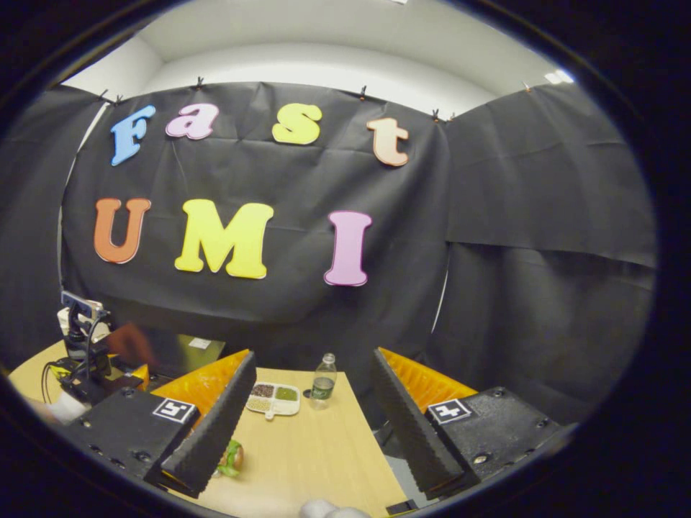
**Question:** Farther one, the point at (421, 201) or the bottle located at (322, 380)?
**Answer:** The point at (421, 201).

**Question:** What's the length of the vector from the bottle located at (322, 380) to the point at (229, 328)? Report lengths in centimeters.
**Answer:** Approximately 41.0 cm.

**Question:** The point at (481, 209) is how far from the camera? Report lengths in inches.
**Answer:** Approximately 28.5 in.

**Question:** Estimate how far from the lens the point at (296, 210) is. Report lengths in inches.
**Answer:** Approximately 30.3 in.

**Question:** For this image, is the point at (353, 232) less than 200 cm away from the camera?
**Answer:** Yes.

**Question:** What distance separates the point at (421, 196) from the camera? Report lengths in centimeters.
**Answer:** Approximately 88.1 cm.

